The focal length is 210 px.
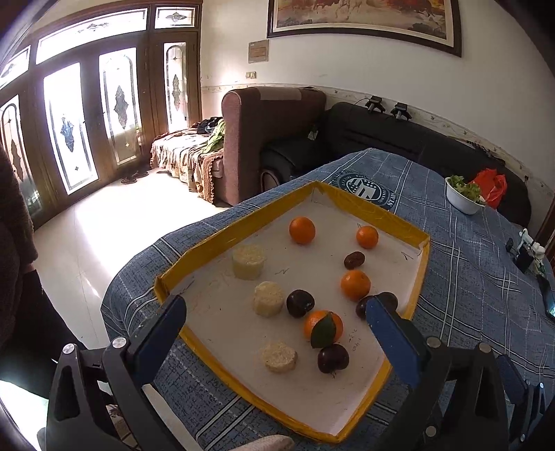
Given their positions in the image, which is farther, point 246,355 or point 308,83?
point 308,83

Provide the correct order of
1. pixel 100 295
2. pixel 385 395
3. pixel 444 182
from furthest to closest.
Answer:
pixel 100 295
pixel 444 182
pixel 385 395

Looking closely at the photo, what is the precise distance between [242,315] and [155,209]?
72.12 inches

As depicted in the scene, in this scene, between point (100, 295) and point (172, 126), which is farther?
point (172, 126)

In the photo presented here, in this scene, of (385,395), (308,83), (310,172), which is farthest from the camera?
(308,83)

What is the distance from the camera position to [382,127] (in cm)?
128.8

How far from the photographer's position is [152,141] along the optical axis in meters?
2.42

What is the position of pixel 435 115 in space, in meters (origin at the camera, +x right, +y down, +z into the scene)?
(1.227, -0.920, 1.115)

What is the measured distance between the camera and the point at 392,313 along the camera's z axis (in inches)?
3.28

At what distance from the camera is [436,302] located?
0.23m

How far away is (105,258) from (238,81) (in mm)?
2461

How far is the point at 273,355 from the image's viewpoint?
16.7cm

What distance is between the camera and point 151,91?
2.01 m

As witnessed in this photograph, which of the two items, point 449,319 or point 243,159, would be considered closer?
point 449,319

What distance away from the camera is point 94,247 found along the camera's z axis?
1.28 metres

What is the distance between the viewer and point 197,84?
8.129 ft

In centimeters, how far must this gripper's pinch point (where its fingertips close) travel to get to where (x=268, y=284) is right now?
8.0

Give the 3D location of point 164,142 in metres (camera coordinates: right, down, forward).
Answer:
(-1.252, -1.017, 1.983)

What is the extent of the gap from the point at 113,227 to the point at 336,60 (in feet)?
8.12

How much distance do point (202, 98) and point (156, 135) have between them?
0.93 metres

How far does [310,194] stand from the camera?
384mm

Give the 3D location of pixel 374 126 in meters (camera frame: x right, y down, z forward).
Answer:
(0.718, -0.796, 1.316)

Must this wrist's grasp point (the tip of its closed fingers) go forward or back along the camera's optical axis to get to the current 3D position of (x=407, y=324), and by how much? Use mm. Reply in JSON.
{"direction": "back", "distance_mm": 57}

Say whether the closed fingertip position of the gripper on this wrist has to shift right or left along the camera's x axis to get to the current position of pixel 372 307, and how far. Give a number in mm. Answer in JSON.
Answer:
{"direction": "right", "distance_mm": 50}

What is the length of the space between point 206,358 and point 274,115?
4.866 ft

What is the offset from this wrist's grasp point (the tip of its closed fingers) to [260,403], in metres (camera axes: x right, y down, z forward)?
(-0.012, 0.087, -0.013)

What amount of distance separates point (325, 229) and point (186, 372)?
27.2cm
